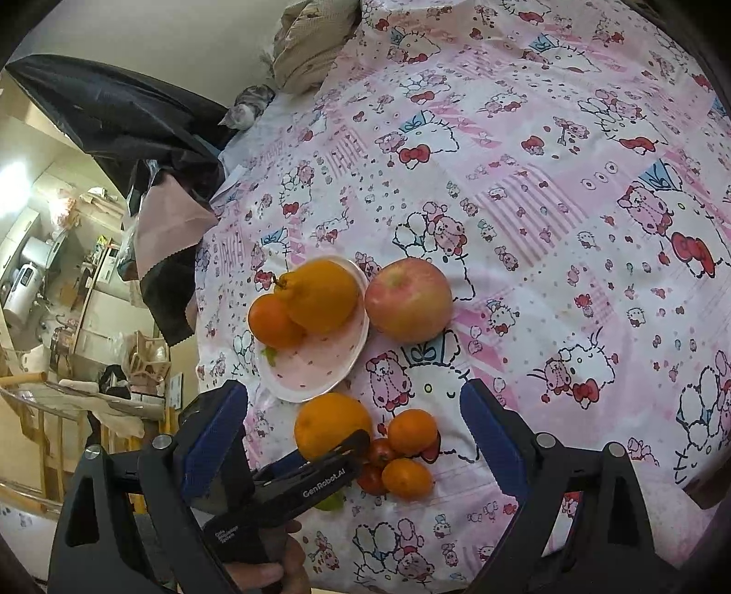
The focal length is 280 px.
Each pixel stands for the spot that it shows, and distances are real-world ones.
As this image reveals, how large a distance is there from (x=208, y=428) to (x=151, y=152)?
957mm

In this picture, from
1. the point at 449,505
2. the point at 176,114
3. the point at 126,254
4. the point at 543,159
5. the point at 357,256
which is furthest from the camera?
the point at 176,114

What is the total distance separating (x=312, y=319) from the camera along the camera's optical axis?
1.010 ft

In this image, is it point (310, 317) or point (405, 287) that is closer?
point (405, 287)

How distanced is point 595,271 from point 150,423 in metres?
2.002

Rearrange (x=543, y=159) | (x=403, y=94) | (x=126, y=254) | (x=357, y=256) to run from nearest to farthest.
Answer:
(x=543, y=159) → (x=357, y=256) → (x=403, y=94) → (x=126, y=254)

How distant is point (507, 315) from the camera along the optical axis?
23.5 cm

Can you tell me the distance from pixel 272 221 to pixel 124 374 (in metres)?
2.193

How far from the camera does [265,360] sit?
15.02 inches

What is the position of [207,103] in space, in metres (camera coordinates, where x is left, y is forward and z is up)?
(0.782, 1.021, 0.988)

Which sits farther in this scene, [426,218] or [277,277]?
[277,277]

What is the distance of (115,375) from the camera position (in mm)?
1636

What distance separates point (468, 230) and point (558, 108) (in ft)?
0.763

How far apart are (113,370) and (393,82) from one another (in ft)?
8.854

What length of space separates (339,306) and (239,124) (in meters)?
1.215

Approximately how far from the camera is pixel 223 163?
3.270 ft

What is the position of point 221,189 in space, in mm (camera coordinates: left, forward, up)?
(455, 775, 347)

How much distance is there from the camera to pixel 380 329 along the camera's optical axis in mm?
263

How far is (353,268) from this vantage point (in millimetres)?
348

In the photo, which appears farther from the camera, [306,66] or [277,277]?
[306,66]

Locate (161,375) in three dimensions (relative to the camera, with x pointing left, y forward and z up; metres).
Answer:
(1.631, 1.789, -0.620)

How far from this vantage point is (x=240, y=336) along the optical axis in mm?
456

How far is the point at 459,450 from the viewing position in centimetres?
21.7
